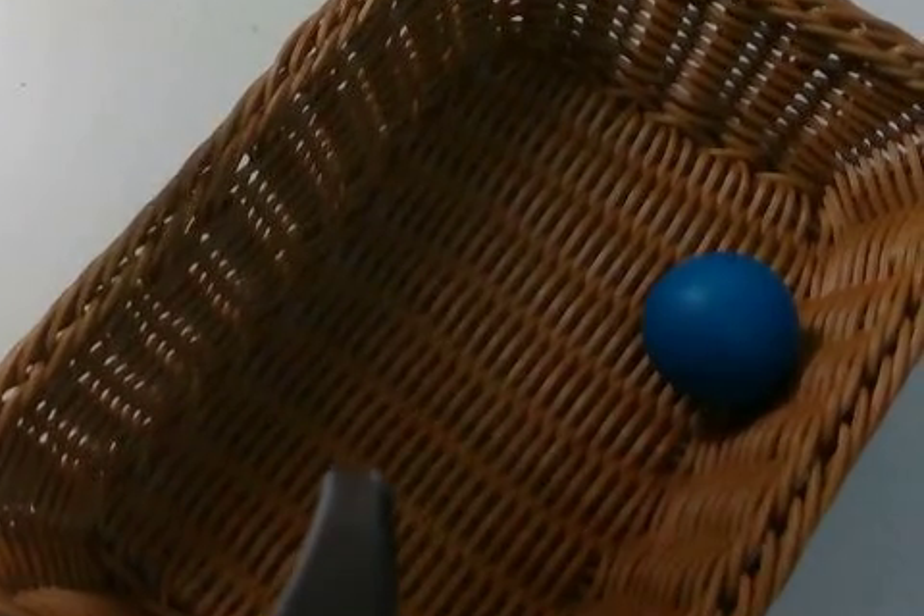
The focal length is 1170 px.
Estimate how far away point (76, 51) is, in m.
0.451
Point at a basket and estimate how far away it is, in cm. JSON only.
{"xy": [253, 324], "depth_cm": 38.8}
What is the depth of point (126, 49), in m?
0.450
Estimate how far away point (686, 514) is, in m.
0.339
